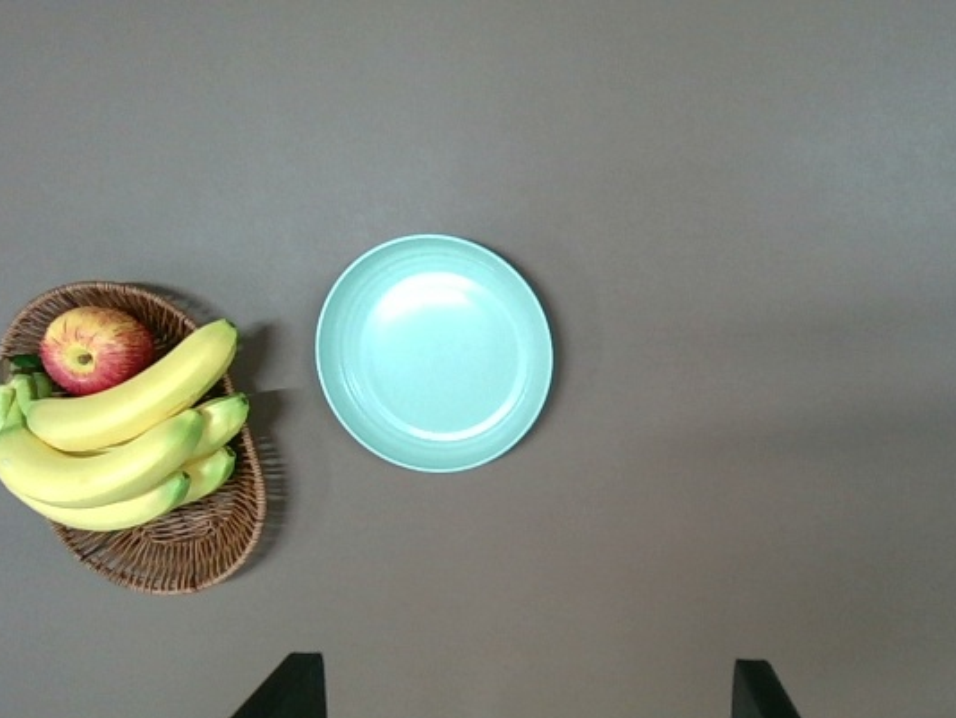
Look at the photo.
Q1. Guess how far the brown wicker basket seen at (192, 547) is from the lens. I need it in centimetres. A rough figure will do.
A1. 64 centimetres

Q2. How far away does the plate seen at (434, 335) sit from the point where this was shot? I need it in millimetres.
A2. 594 millimetres

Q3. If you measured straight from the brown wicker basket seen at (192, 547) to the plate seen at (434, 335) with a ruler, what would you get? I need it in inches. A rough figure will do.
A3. 12 inches

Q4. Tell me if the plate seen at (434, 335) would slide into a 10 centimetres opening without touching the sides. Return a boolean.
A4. False

